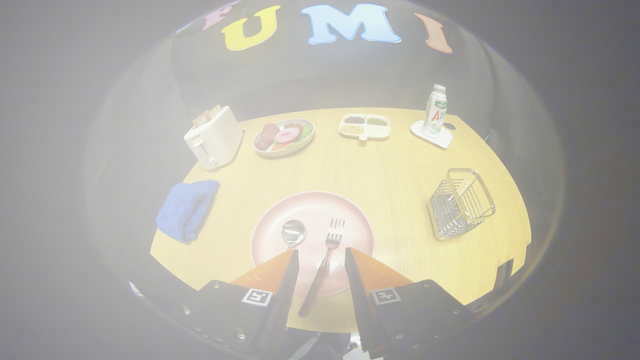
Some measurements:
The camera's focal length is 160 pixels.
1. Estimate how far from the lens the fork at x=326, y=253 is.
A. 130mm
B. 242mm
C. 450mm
B
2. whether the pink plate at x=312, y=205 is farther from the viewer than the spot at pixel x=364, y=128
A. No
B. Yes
A
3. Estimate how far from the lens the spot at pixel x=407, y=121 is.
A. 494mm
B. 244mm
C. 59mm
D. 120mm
A
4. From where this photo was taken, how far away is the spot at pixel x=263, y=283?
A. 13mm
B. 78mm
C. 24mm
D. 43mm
B
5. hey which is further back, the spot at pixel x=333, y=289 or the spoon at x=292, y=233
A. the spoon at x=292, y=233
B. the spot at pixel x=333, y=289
A
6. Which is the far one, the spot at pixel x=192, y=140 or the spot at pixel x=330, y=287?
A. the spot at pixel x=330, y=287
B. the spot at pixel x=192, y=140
B
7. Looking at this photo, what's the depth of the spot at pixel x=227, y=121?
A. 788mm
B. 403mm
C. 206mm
B
